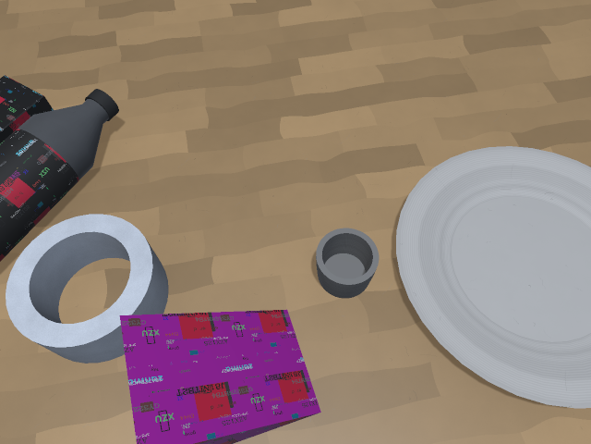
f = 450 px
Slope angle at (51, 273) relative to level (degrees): 90
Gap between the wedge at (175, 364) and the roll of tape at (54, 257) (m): 0.015
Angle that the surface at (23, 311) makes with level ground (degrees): 0
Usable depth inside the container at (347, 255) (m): 0.033
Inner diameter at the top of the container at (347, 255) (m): 0.041
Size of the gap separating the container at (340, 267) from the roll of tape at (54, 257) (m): 0.127
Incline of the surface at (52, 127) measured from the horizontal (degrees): 19
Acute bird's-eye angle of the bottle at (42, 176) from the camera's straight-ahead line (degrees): 31
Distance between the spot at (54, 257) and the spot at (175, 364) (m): 0.154
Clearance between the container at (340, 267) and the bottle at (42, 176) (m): 0.232
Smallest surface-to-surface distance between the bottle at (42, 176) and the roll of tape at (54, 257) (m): 0.032
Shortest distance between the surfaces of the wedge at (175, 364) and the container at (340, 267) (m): 0.036
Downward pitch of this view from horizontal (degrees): 60
